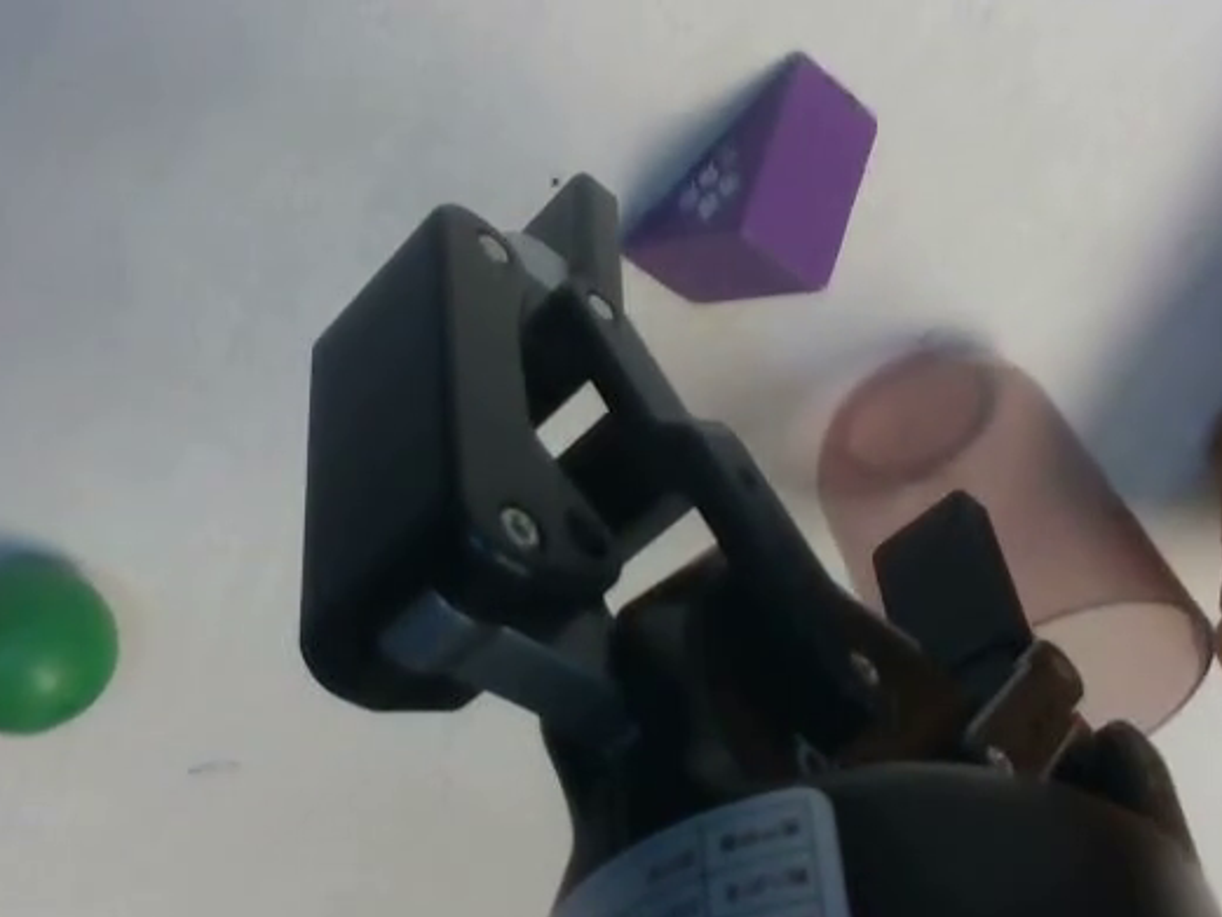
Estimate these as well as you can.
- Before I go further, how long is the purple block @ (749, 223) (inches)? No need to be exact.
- 2 inches
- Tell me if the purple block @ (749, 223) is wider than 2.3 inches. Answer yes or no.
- no
